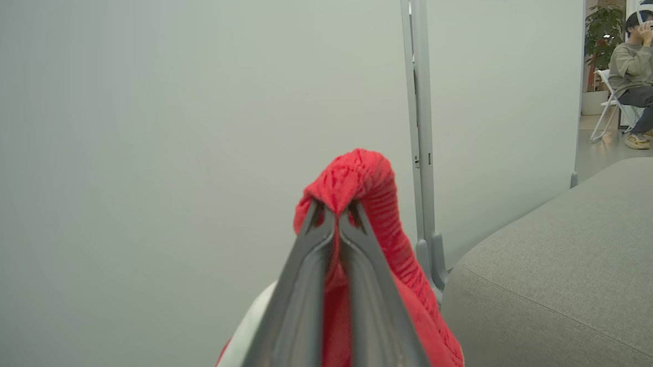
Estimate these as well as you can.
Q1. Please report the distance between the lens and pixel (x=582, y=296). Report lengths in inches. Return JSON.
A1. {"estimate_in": 15.0}

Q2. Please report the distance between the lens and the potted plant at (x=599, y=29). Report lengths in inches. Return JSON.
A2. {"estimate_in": 140.1}

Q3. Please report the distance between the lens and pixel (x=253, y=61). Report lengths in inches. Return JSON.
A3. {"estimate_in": 20.3}

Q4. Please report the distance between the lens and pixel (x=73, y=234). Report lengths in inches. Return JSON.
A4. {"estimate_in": 17.2}

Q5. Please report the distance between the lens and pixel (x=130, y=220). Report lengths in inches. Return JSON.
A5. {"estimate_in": 18.6}

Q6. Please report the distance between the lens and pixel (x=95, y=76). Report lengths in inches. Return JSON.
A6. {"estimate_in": 16.0}

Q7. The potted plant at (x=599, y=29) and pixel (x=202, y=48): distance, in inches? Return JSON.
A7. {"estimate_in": 218.9}

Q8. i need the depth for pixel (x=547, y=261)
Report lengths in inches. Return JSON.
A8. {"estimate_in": 18.0}

